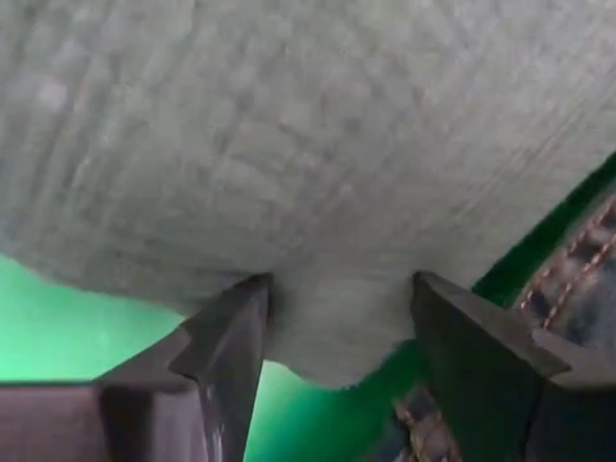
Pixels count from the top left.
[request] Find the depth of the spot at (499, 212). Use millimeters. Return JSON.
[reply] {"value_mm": 115}
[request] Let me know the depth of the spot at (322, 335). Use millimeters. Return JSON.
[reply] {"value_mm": 116}
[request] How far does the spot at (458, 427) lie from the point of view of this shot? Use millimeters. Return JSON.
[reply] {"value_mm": 84}
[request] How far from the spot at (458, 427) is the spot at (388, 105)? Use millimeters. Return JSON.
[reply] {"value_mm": 70}
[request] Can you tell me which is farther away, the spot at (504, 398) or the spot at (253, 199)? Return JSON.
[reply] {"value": "spot at (253, 199)"}
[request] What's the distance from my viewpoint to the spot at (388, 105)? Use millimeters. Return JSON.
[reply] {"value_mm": 95}
